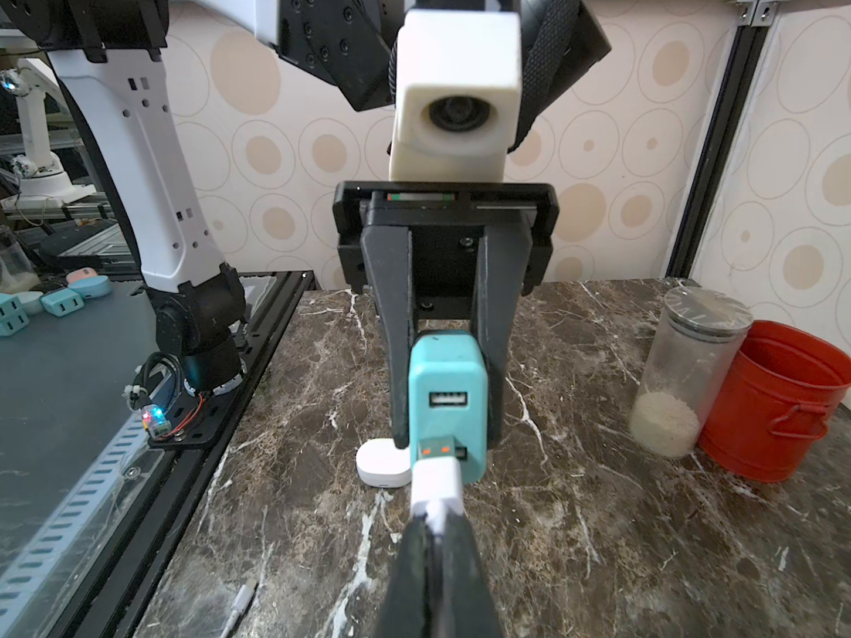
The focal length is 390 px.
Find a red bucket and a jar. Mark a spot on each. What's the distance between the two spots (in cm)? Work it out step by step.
Red bucket: pixel (792, 360), depth ≈ 39.4 cm
Jar: pixel (706, 322), depth ≈ 33.0 cm
Gap across the image ≈ 13.5 cm
Depth gap = 39.4 − 33.0 = 6.4 cm
Distance = √(gap across the image² + depth gap²) = √(13.5² + 6.4²) = 14.9 cm
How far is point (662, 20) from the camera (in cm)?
59.7
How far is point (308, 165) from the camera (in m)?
0.68
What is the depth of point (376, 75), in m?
0.21
